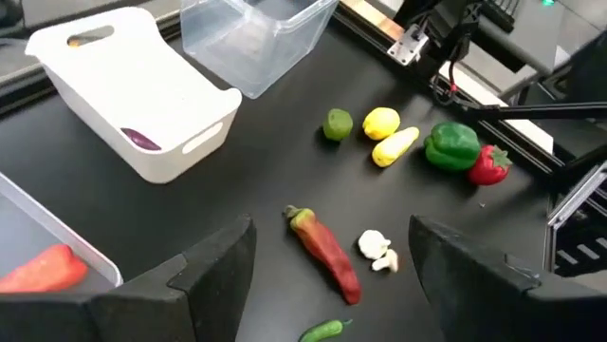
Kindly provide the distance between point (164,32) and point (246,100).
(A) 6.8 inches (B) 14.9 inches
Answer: A
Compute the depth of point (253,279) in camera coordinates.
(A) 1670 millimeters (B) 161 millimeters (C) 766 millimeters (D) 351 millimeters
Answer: D
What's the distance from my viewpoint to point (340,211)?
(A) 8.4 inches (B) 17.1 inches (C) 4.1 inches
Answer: B
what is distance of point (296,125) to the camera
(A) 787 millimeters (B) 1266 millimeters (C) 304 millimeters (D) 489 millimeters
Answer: D
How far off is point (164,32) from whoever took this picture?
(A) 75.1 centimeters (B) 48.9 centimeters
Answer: B
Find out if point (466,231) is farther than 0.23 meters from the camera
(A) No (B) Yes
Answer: B
